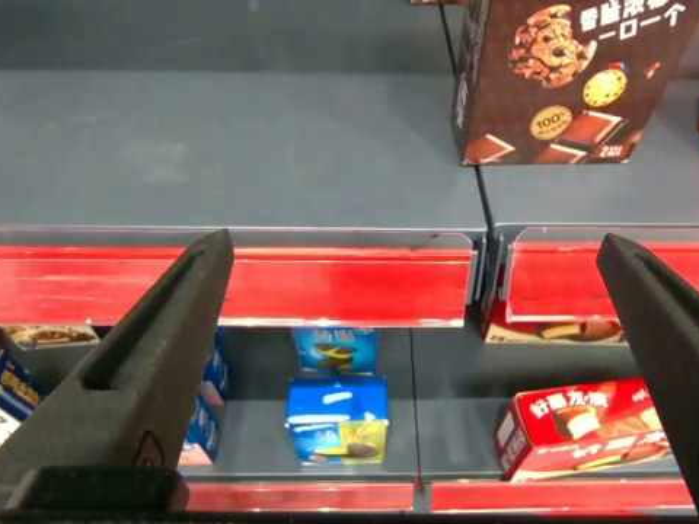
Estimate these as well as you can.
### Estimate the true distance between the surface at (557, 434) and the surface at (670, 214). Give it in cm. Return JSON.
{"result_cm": 30.1}

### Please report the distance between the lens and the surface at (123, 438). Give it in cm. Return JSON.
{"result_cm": 7.0}

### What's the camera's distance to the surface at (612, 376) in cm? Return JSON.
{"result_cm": 57.4}

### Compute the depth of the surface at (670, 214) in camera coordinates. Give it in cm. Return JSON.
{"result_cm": 21.2}

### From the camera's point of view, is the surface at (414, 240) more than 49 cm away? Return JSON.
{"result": false}

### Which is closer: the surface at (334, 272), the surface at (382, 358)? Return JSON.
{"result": "surface at (334, 272)"}

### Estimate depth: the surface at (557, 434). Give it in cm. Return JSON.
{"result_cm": 44.2}

